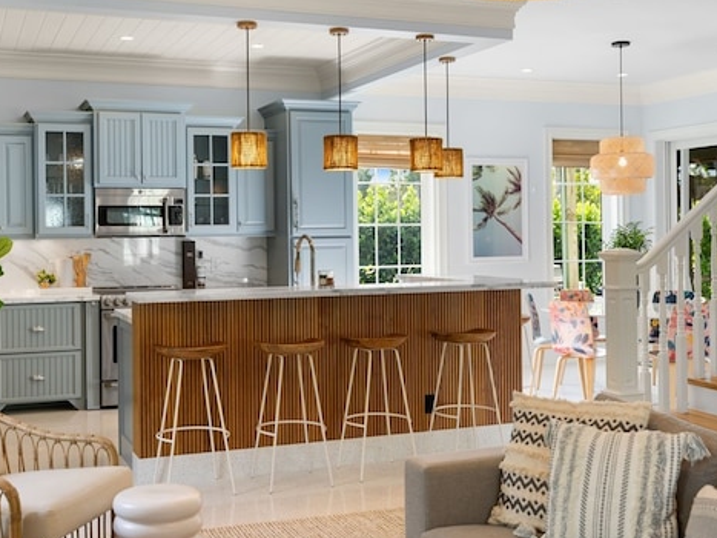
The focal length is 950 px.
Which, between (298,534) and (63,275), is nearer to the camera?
(298,534)

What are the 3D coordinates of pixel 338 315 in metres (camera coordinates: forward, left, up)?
(5.69, 0.12, -0.28)

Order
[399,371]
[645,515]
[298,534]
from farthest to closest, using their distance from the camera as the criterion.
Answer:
1. [399,371]
2. [298,534]
3. [645,515]

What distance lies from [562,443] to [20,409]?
5.57 metres

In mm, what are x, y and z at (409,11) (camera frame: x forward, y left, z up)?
(5742, -308, 1561)

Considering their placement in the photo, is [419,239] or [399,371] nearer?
[399,371]

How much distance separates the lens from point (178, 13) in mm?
5241

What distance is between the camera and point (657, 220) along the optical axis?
9638mm

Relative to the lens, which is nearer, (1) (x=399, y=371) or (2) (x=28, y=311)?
(1) (x=399, y=371)

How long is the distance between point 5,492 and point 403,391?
2.91 m

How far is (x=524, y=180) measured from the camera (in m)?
9.37

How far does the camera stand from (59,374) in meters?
7.36

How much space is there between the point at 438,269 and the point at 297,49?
2646 millimetres

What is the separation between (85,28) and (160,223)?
182 centimetres

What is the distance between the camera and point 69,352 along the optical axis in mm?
7369

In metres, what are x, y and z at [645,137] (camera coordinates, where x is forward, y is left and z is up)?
(9.80, -2.95, 1.35)

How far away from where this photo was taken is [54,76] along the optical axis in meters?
7.63

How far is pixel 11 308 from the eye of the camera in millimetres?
7159

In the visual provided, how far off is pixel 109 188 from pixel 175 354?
9.99 ft

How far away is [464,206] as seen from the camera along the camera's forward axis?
9.10 m

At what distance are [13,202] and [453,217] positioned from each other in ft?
13.0

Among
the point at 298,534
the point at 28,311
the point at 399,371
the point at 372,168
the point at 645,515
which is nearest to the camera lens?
the point at 645,515

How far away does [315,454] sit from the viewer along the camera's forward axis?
560 centimetres
